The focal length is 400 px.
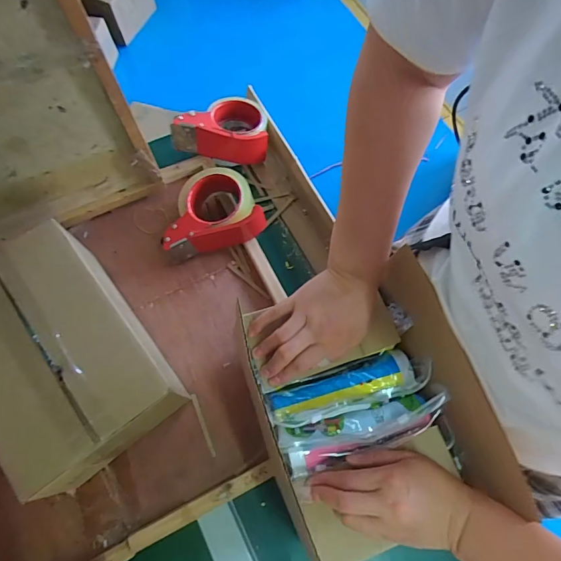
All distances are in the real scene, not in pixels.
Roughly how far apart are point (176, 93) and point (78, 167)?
4.697 feet

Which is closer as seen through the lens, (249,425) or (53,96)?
(53,96)

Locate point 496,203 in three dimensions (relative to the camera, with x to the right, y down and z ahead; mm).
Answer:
(115, -41, 213)

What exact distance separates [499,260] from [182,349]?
42.7 centimetres

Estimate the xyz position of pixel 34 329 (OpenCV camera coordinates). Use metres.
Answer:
(-0.273, 0.054, 0.444)

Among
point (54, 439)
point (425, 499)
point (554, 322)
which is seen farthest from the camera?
point (54, 439)

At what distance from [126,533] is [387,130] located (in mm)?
523

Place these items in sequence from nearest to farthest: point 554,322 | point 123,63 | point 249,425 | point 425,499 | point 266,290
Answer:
1. point 554,322
2. point 425,499
3. point 249,425
4. point 266,290
5. point 123,63

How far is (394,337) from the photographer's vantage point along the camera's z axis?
17.18 inches

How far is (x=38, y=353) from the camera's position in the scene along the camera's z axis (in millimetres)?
436

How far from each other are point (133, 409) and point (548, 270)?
382mm

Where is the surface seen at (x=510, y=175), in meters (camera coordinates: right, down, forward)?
(0.115, -0.052, 0.200)

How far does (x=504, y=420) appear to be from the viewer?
349mm

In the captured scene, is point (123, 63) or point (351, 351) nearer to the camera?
point (351, 351)

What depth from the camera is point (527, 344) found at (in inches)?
9.54

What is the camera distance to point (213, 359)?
54.7 cm

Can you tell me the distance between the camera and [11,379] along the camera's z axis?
1.407 ft

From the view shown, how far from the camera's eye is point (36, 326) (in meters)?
0.444

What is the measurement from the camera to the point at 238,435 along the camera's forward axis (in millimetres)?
516

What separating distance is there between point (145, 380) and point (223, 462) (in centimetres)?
15.8

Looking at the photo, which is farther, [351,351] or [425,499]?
[351,351]

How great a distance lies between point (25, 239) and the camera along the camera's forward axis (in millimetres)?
480

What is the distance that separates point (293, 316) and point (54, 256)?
0.296 meters
